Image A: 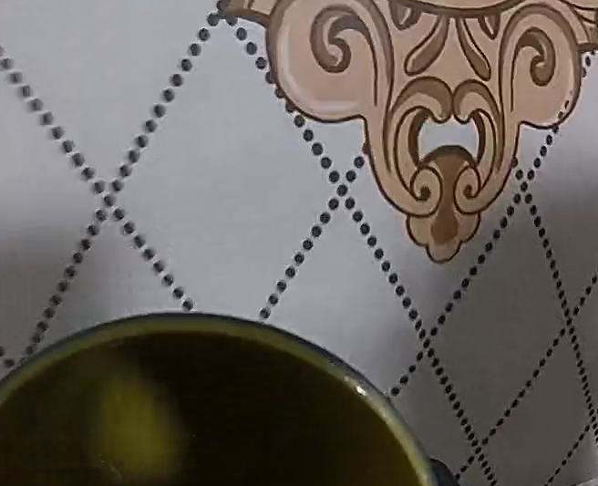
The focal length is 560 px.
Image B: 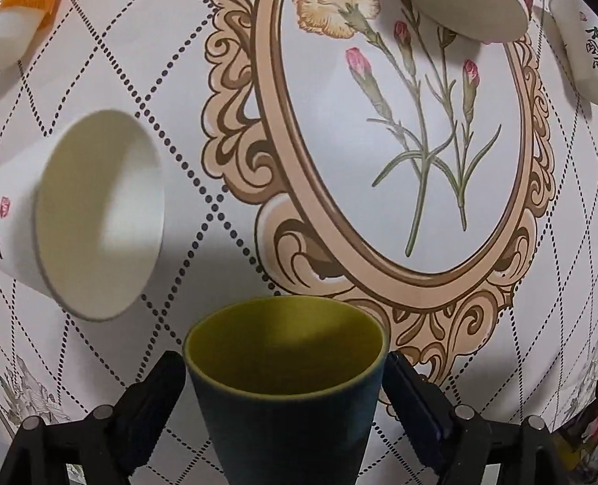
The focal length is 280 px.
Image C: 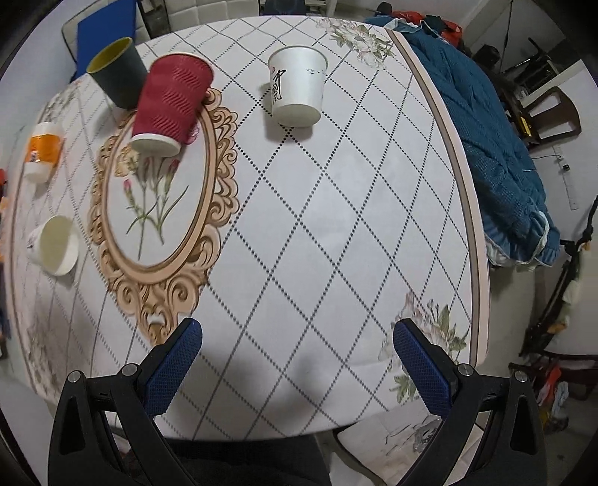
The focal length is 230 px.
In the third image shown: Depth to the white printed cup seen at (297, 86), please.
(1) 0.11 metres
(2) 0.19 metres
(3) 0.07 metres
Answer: (2)
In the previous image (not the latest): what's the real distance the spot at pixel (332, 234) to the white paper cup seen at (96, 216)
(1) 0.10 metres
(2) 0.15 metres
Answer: (1)
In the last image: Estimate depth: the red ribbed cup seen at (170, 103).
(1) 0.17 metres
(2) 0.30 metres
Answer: (1)
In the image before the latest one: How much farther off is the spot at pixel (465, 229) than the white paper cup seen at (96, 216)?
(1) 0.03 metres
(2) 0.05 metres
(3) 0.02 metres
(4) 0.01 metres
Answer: (2)
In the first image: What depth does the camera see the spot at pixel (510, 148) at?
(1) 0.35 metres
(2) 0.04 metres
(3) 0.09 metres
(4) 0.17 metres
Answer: (4)
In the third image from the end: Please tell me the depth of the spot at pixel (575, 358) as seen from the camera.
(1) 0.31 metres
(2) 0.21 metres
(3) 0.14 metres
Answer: (2)
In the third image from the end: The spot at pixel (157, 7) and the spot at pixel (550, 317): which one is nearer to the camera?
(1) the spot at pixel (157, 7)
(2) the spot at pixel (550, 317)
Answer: (1)
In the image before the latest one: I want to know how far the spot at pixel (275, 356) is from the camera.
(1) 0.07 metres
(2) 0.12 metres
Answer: (2)
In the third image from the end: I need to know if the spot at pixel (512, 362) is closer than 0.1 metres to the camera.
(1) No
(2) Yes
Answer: (1)
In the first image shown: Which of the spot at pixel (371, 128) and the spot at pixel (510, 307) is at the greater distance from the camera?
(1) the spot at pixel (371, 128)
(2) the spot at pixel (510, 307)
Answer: (2)
